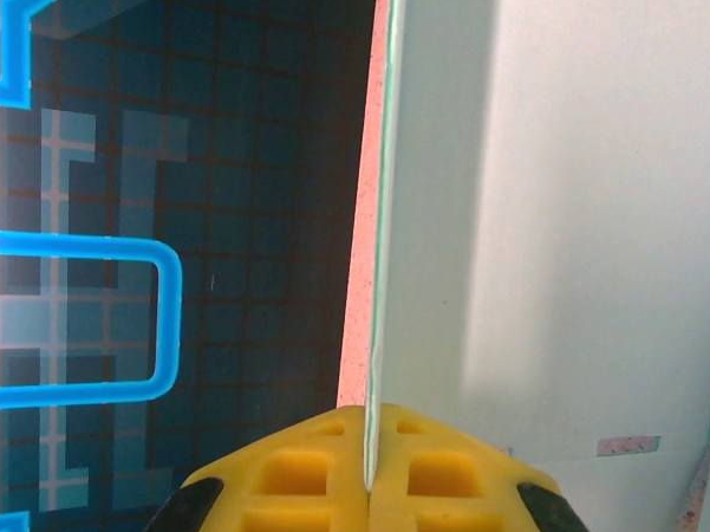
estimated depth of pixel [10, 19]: 30.8 centimetres
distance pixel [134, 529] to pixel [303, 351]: 20.5 centimetres
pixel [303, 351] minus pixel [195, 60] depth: 6.7 centimetres
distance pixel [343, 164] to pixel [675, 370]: 29.9 centimetres
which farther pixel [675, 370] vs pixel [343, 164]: Pixel [343, 164]
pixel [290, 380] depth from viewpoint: 41.4 centimetres
